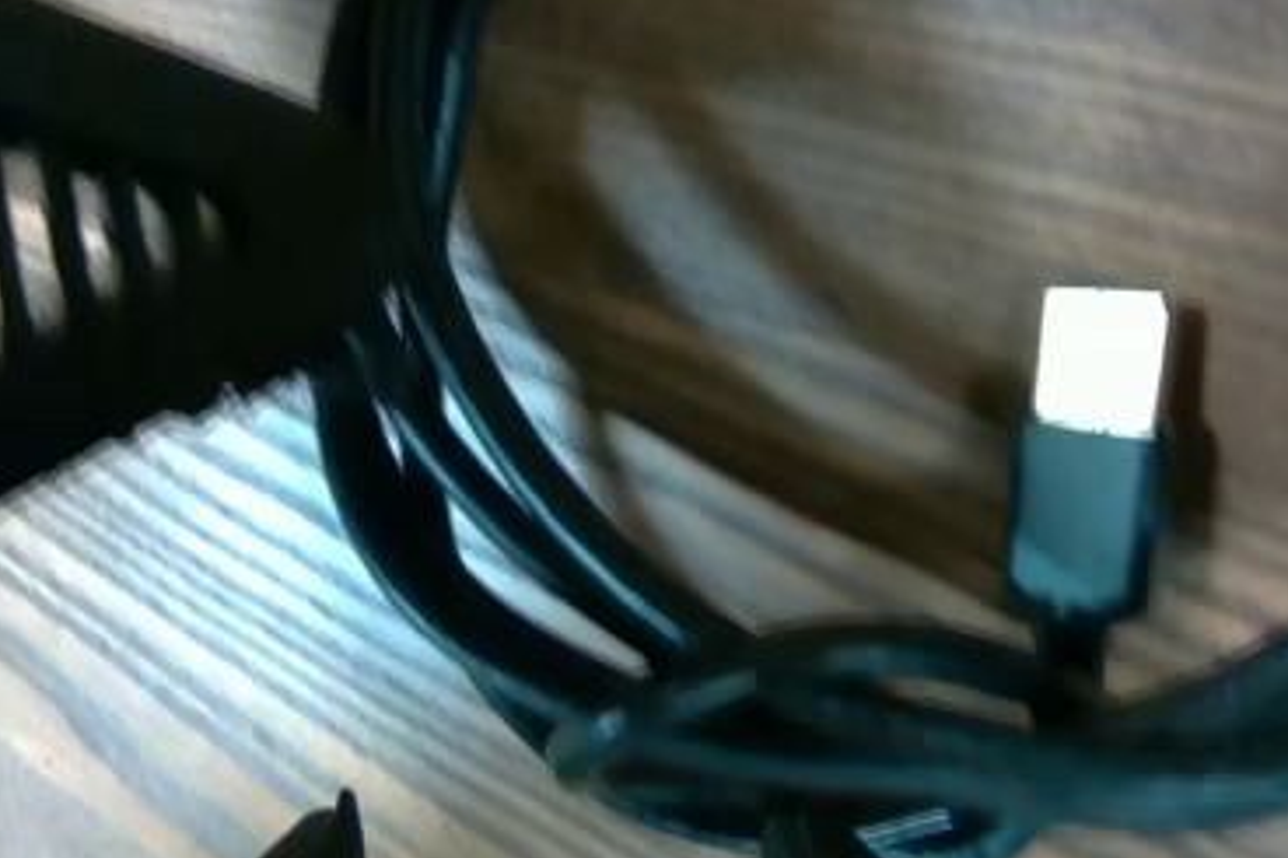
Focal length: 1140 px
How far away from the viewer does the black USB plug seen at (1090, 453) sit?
11.1 centimeters.
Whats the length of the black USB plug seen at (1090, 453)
3.5 centimeters.
